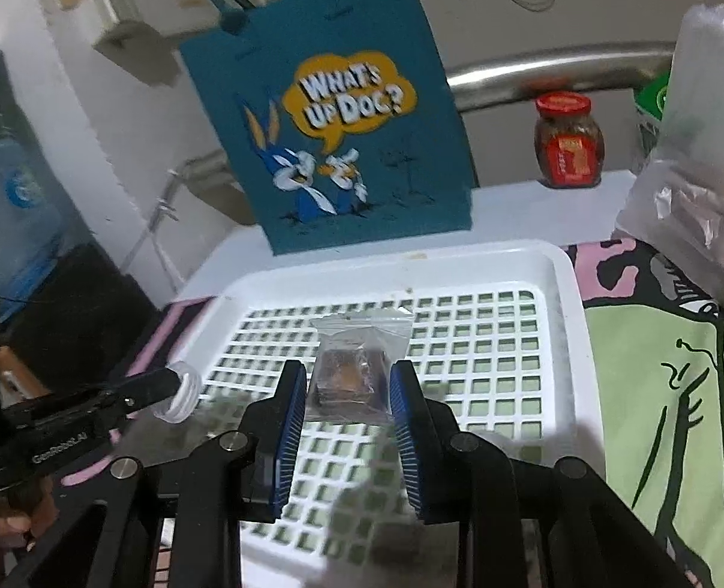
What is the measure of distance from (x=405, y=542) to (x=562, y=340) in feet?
0.473

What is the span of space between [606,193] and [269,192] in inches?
15.55

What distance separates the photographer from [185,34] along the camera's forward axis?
51.2cm

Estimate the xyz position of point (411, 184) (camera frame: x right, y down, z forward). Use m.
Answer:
(0.053, -0.114, 0.373)

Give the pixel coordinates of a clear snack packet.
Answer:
[351,360]

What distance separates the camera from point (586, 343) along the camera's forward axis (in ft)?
0.582

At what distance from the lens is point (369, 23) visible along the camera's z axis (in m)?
0.277

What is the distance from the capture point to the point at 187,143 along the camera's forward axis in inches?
21.35

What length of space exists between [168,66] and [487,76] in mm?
522

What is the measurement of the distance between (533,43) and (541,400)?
1.446 m

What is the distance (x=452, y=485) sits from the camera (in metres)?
0.071

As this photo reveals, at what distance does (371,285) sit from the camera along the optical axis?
0.314 meters

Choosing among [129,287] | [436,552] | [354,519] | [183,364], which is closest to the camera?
[436,552]

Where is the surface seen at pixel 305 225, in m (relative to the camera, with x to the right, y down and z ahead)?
(-0.069, -0.084, 0.442)

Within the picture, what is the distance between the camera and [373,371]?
120mm

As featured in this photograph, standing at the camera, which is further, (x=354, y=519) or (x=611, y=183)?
(x=611, y=183)

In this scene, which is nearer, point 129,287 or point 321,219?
point 321,219

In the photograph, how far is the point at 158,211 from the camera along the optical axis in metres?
0.488
